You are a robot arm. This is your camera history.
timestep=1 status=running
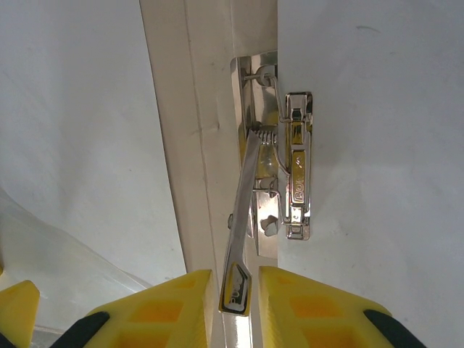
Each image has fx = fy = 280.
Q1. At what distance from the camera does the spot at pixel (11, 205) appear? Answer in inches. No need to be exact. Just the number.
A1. 7

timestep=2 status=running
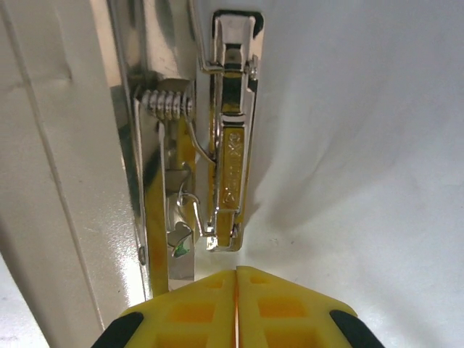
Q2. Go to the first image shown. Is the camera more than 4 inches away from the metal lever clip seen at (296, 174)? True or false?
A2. True.

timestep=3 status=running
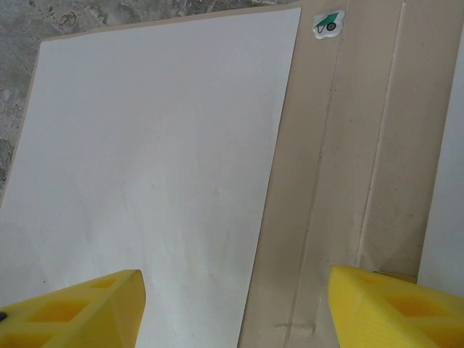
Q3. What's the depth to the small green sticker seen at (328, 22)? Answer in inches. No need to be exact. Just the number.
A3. 5

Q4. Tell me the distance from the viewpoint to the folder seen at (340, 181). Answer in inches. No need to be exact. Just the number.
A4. 4

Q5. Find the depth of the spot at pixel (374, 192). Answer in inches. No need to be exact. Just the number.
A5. 4

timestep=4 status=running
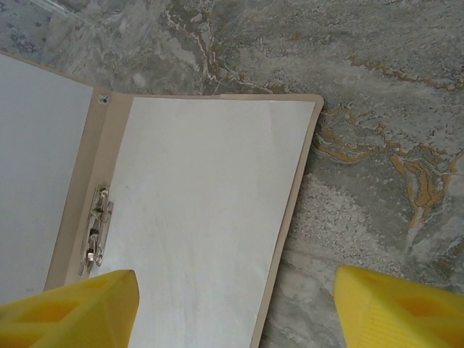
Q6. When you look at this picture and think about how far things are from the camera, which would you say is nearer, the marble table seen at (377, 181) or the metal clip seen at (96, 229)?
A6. marble table

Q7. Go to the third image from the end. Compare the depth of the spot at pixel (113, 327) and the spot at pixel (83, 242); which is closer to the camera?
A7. spot at pixel (113, 327)

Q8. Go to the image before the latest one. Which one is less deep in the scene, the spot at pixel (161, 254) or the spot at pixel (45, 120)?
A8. spot at pixel (161, 254)

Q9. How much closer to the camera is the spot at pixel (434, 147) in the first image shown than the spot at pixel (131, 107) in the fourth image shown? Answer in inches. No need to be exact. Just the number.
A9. 8

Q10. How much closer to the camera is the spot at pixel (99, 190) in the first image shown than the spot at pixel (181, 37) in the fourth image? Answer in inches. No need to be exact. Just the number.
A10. 5

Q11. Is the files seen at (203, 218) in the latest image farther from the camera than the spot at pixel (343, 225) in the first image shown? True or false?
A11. True.

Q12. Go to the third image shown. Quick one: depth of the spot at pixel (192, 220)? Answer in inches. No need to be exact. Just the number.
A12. 5

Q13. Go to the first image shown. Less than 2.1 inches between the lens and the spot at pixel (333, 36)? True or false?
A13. False.

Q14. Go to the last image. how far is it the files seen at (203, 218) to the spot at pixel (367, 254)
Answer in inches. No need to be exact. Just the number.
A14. 5

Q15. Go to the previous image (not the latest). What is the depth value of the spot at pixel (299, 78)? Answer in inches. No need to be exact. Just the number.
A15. 5

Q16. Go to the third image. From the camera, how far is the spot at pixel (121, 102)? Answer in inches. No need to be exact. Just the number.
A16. 7

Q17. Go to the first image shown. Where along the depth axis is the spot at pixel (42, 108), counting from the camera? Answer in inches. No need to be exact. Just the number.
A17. 6

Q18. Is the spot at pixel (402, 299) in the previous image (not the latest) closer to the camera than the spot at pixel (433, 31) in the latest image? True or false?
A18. True.

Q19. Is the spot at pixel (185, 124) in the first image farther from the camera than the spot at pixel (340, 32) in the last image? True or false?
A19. False.

